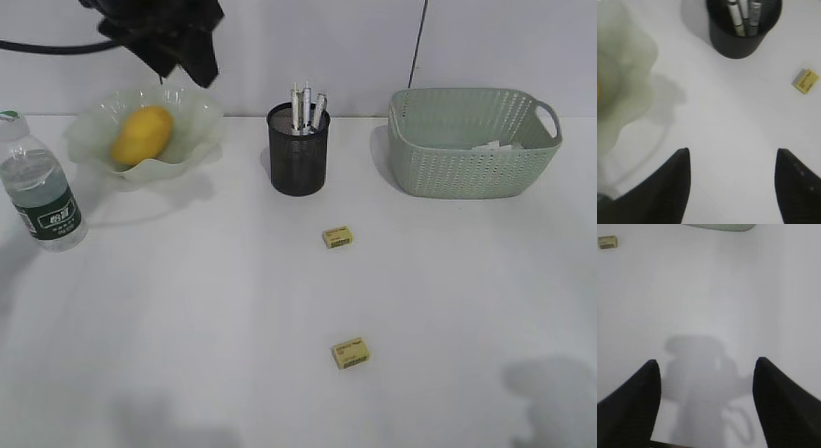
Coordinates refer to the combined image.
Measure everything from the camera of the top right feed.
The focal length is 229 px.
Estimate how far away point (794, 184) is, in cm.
9.1
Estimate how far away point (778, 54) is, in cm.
34.8
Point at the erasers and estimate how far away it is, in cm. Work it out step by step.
Location: (805, 80)
Edge pixels: (798, 89), (812, 71)
Span in pixels = √((812 − 798)² + (89 − 71)²) = 23 px
Real span ≈ 3.5 cm
Distance = focal length × real span ÷ span in pixels = 229 × 3.5 ÷ 23 = 34.8 cm
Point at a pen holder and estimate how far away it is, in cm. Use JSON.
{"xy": [744, 32], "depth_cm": 30.5}
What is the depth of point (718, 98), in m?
0.341
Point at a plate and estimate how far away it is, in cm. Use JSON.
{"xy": [620, 70], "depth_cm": 32.7}
